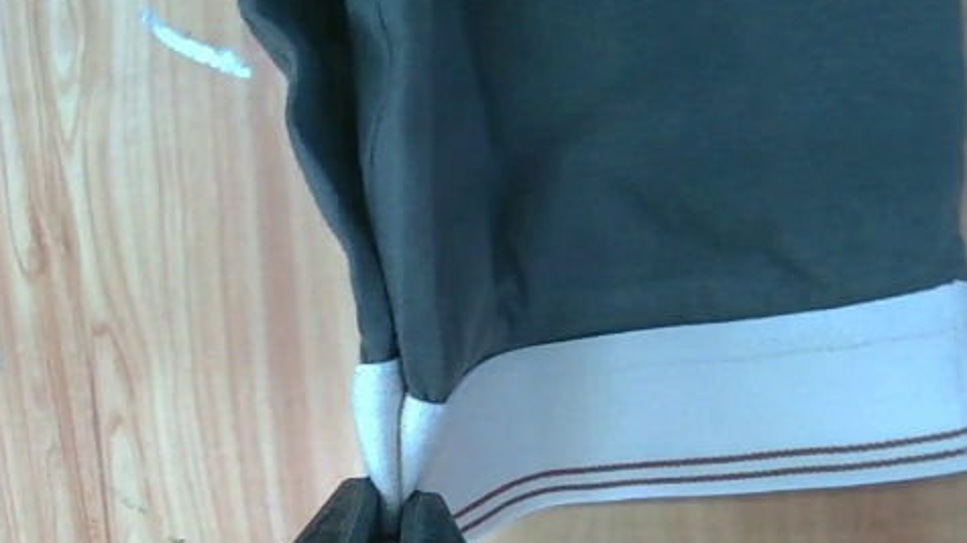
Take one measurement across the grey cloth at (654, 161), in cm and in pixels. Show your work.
Real size ≈ 12.9 cm
Endpoints: (302, 161), (961, 161)
Size in the image = 961 - 302 = 659 px
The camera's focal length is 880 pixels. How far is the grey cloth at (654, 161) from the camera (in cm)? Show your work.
Depth = focal length · real size / size in the image = 880 · 12.9 / 659 = 17.2 cm
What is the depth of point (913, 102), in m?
0.17
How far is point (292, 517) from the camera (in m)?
0.22
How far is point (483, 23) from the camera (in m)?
0.18
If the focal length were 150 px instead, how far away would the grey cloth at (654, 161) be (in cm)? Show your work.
Depth = focal length · real size / size in the image = 150 · 12.9 / 659 = 2.9 cm
